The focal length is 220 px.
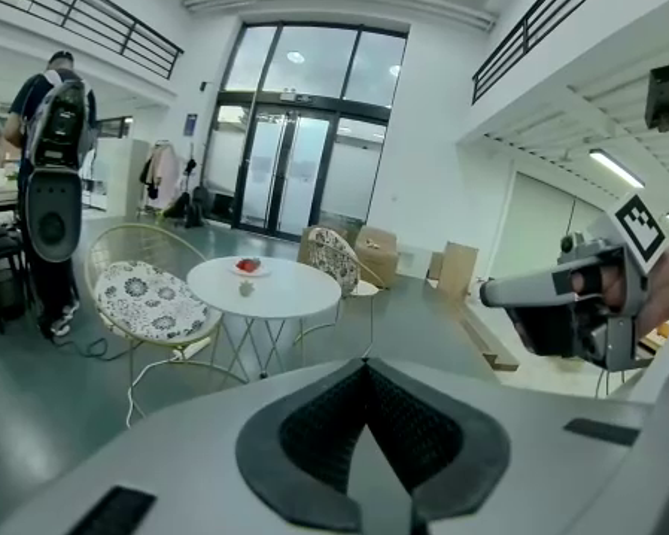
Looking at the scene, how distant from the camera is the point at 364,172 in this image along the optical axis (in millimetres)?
3871

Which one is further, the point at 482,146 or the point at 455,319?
the point at 482,146

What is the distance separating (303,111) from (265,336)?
13.381ft

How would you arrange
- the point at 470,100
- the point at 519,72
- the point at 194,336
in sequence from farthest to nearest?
the point at 470,100 > the point at 519,72 > the point at 194,336

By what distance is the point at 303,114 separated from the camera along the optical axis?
3.734 m

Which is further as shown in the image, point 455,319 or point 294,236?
point 294,236

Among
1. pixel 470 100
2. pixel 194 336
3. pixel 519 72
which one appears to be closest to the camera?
pixel 194 336

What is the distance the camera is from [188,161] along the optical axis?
12.276ft

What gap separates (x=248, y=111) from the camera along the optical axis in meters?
3.878

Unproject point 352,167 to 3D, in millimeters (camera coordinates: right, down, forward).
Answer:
(306, -1838, 3883)

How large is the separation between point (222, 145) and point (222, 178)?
2.296 ft

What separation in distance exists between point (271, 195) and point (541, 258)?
18.403 feet

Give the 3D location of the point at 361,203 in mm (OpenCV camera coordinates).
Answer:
(486, -1187, 4019)

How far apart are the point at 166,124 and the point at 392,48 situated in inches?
193.50

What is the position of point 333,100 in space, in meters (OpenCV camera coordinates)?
(-0.091, -3.058, 3.518)

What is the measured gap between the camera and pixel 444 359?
1.634 m

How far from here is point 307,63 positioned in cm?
341.2

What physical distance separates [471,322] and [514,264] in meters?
2.192

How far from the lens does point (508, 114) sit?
180.3cm

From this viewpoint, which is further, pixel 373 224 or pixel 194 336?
pixel 373 224

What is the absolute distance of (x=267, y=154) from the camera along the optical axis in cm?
406.4

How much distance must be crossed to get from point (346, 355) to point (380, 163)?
327.5 cm

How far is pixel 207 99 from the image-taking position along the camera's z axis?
3.609m
